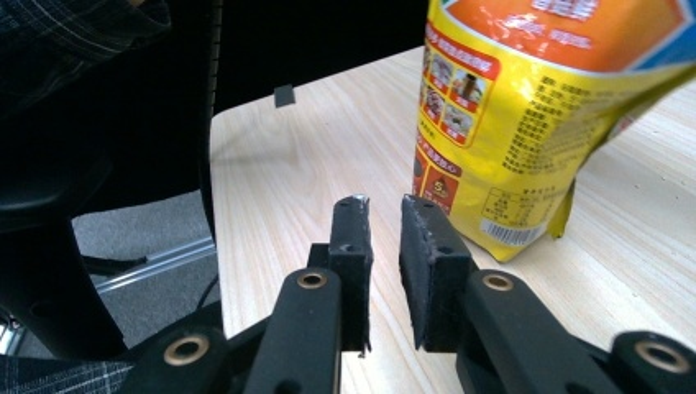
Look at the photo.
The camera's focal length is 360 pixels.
(1) What's the distance from my viewpoint to point x=673, y=123? (Unit: centimetres) Tell me briefly.
Solution: In this image, the depth of point x=673, y=123 is roughly 24.1 centimeters.
(2) For my depth test, please say which of point x=437, y=36 and point x=337, y=289 is the farther object. Tell me briefly.
Solution: Between point x=337, y=289 and point x=437, y=36, the one that lies farther from the camera is point x=437, y=36.
(3) Can you tell how far point x=240, y=233 is from the camera? (Unit: centimetres) Tell me briefly.
Solution: Point x=240, y=233 appears at a camera distance of 24.2 centimeters.
(4) What is the distance between the camera and point x=271, y=255? (Unit: centimetres) Tell me briefly.
Solution: The depth of point x=271, y=255 is 22.3 centimeters.
(5) Give the depth of point x=273, y=181 relative to the camera. (Unit: centimetres) Tell me briefly.
Solution: The depth of point x=273, y=181 is 28.0 centimeters.
(6) What's the distance to point x=58, y=334 from the camera position? (Unit: centimetres) Tell me briefly.
Solution: Point x=58, y=334 has a depth from the camera of 32.2 centimeters.
